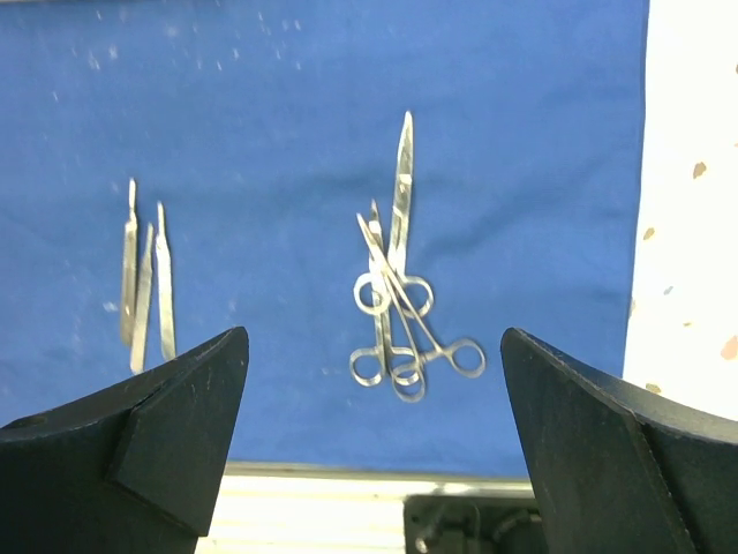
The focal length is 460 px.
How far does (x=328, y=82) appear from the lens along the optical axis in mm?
298

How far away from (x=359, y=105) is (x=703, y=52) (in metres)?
0.213

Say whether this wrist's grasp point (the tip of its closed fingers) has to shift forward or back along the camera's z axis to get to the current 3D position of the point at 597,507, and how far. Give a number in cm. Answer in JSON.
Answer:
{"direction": "back", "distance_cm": 6.5}

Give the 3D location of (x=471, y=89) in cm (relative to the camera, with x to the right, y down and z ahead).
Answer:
(5.9, -12.4, 28.7)

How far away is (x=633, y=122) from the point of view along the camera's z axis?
0.915 feet

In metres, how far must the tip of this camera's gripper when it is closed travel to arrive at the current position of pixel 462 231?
0.177

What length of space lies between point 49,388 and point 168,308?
142mm

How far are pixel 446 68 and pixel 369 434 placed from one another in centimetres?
26.6

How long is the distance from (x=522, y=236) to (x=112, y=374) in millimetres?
341

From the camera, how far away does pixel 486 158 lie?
0.963ft

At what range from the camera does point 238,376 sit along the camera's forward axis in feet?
0.452

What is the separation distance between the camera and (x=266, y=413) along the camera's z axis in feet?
1.181

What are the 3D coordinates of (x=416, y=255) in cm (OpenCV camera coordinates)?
(2.7, -2.0, 31.5)

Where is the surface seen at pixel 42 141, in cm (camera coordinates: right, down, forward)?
(-25.0, -10.6, 33.3)

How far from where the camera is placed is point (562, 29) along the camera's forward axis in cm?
27.5

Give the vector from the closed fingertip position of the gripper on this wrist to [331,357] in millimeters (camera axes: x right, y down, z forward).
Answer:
(-34, 37, 193)

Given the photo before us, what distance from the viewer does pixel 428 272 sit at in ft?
1.043

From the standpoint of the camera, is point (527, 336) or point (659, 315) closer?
point (527, 336)

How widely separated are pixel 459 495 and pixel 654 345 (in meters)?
0.185

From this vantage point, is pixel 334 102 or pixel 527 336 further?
pixel 334 102

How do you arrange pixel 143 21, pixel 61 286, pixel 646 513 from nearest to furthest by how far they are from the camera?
pixel 646 513, pixel 143 21, pixel 61 286

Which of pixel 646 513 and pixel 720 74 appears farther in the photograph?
pixel 720 74

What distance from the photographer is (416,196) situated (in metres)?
0.305

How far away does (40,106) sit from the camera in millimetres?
328

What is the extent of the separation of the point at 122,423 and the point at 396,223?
9.81 inches

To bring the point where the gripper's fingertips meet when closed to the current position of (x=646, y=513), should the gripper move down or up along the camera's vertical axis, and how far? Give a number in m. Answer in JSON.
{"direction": "down", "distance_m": 0.018}

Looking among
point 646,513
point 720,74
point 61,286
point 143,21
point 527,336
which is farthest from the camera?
point 61,286
